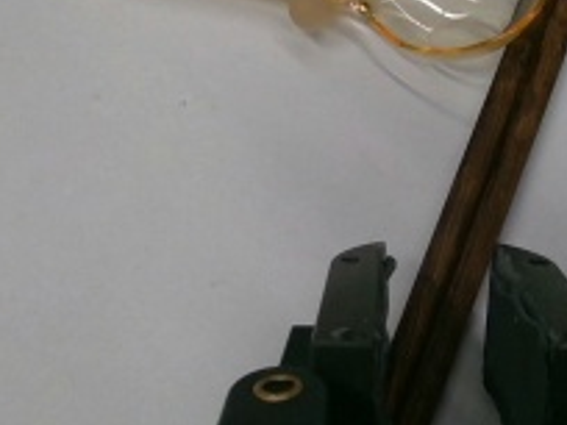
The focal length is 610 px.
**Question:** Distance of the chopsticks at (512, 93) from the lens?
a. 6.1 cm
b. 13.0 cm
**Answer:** b.

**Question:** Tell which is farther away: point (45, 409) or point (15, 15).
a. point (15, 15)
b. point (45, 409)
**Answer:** a.

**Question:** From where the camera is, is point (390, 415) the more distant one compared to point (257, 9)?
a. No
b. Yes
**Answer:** a.

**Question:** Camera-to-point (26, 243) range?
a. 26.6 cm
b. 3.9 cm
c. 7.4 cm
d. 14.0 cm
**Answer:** d.

